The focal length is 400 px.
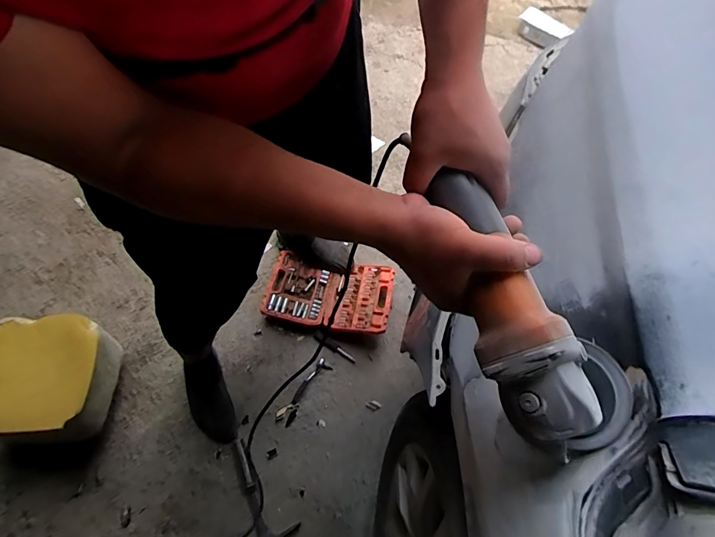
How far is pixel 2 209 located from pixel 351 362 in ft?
4.327

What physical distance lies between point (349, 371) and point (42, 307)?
0.968 m

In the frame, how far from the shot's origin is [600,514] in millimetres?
341

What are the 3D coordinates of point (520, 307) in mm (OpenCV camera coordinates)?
(128, 31, 316)

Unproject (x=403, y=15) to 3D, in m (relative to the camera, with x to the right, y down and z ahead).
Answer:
(0.241, -1.325, 2.107)

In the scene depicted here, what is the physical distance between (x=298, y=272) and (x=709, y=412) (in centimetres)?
112.6

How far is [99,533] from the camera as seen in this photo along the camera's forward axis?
3.060 feet

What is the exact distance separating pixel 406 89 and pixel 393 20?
532 millimetres

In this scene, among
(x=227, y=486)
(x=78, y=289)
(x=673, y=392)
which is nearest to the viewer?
(x=673, y=392)

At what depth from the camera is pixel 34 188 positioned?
1.414 metres

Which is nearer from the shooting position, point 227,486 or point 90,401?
point 90,401

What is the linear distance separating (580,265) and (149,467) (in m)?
1.109

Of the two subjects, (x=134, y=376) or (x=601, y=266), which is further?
(x=134, y=376)

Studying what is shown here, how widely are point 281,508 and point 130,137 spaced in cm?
99.9

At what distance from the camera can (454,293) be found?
0.355 meters

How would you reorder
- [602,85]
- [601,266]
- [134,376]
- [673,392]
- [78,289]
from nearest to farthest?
[673,392], [601,266], [602,85], [134,376], [78,289]

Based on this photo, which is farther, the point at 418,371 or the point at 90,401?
the point at 418,371

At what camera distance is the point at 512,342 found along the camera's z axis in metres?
0.308

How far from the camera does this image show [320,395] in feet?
3.823

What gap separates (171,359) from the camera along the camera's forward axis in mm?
1190

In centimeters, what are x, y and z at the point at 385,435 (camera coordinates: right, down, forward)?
(7.9, 47.1, 113.5)

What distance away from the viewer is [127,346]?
46.62 inches

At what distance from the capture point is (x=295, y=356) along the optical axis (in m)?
1.225
